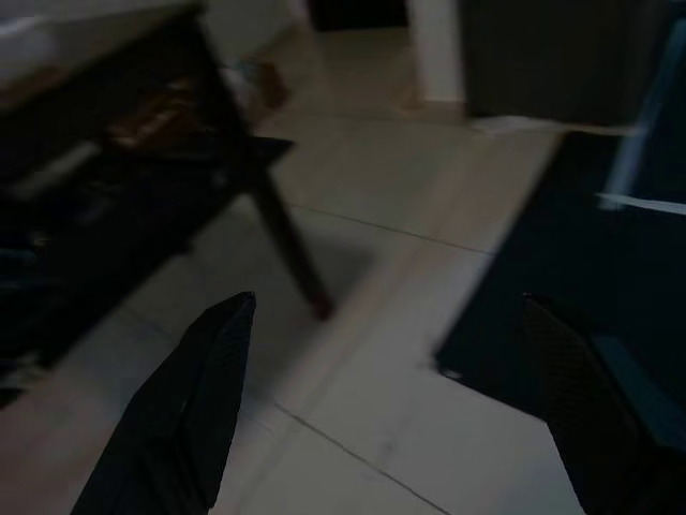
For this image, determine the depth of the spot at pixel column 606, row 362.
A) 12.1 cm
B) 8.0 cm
B

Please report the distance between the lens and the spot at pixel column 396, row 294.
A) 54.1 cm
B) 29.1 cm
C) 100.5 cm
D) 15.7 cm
C

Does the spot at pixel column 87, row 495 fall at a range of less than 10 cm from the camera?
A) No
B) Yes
B

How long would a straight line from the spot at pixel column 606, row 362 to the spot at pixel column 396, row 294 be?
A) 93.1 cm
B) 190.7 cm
A

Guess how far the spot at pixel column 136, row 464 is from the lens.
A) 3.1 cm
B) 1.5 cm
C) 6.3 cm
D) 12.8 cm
C

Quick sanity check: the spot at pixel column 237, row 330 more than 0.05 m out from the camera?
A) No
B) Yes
B

